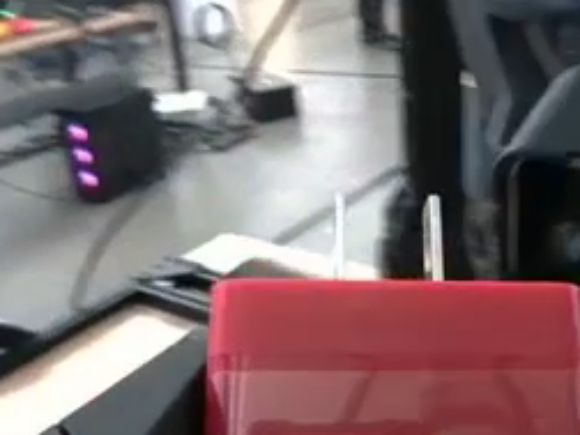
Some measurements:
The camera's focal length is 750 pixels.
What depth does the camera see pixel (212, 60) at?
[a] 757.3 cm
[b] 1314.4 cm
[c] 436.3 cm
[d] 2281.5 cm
c
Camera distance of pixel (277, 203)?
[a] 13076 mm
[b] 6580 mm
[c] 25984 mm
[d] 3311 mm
d
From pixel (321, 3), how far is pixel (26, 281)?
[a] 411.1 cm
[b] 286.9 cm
b
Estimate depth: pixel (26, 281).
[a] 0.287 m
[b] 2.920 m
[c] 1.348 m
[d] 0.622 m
b
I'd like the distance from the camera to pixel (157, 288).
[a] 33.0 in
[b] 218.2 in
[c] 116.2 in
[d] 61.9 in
a
